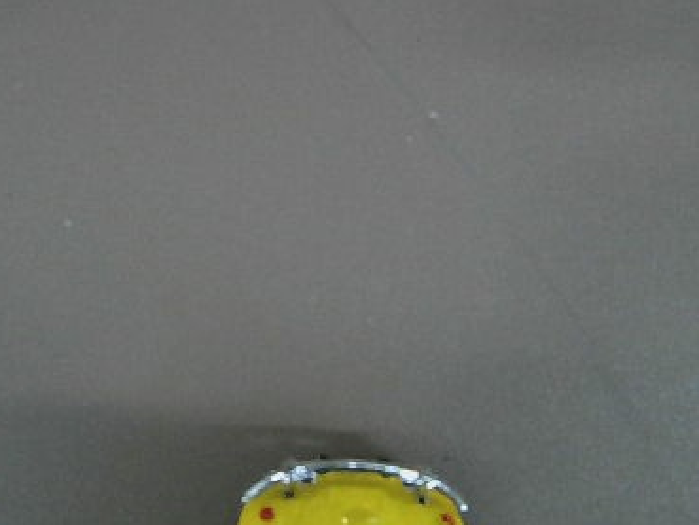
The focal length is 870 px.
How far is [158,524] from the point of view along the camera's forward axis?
17.8cm

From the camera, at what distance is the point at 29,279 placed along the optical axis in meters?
0.176

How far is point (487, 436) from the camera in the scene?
0.183 metres

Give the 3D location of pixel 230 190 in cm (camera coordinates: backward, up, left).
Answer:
(-17.9, 1.5, 2.5)

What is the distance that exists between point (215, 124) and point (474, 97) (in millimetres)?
54

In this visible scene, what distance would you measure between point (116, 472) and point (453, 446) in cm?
6.9

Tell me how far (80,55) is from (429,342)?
9.4 cm

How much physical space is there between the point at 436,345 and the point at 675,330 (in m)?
0.049

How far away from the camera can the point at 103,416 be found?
177 millimetres

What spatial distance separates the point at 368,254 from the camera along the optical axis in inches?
7.14

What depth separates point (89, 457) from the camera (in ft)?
0.581

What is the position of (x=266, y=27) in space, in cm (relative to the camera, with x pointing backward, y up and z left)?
(-18.0, 4.9, 1.7)

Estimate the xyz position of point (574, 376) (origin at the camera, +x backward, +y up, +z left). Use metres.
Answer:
(-0.184, -0.023, -0.046)

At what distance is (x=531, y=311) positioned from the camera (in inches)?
7.23

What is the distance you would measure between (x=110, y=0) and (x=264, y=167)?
48mm

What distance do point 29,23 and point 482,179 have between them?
10.0 centimetres

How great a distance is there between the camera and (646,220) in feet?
0.608

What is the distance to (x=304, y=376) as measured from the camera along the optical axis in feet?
0.591
